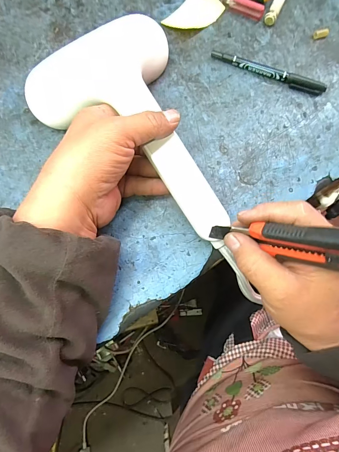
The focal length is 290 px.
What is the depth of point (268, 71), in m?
0.332
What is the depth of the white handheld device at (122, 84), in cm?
28.9
